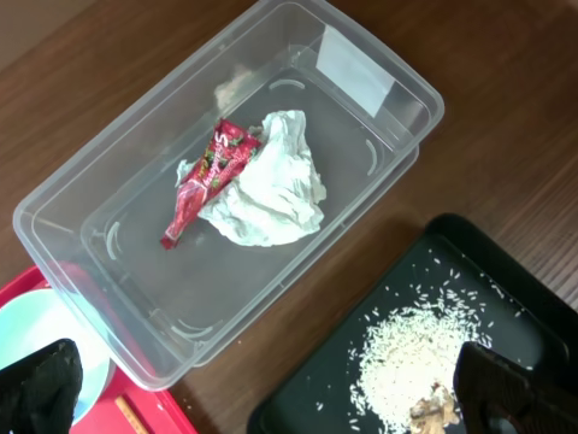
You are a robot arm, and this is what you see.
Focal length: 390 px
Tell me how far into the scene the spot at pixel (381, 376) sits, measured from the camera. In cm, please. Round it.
36

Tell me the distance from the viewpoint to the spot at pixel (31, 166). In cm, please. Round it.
41

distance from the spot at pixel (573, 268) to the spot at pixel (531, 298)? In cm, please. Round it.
6

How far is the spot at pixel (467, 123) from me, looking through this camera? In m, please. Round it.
0.43

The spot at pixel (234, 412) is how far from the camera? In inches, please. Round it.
14

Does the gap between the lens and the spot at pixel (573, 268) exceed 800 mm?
no

